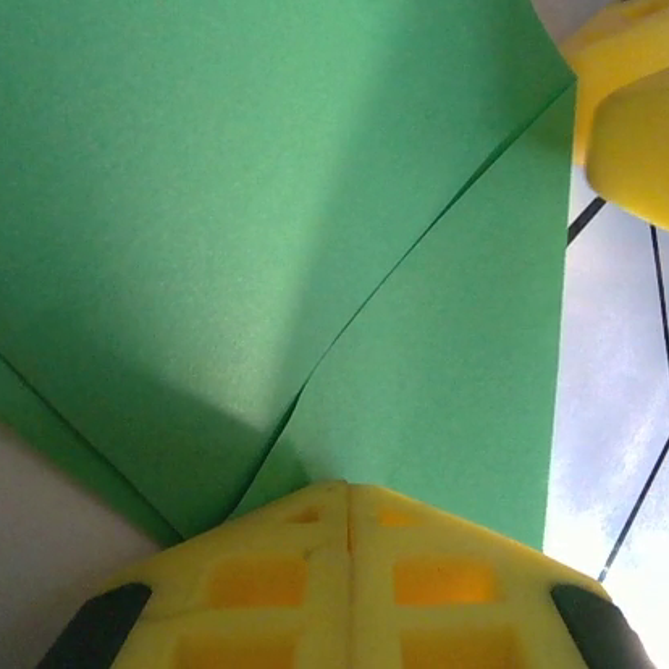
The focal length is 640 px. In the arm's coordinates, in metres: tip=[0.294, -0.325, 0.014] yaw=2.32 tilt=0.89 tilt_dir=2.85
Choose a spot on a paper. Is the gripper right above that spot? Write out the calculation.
Paper: pixel (222, 185)
Going straight down, the gripper lands at: (319, 509)
Gap right in the image ≈ -0.019 m
Gap up in the image ≈ 0.047 m
Image right, in the arm's axes = (cos(yaw), sin(yaw)) = (cos(2.32), sin(2.32)) = (-0.681, 0.732)
Image up, in the arm's axes = (-sin(yaw), cos(yaw)) = (-0.732, -0.681)
Move = gap right × image right + gap up × image up = -0.019 × (-0.681, 0.732) + 0.047 × (-0.732, -0.681) = (-0.021, -0.046) m
Target = tip + move = (0.294, -0.325) + (-0.021, -0.046) = (0.273, -0.371) m
Length of the move = √((-0.021)² + (-0.046)²) = 0.051 m
Lined up (within 0.02 m)? 0.051 ≥ 0.02, so no
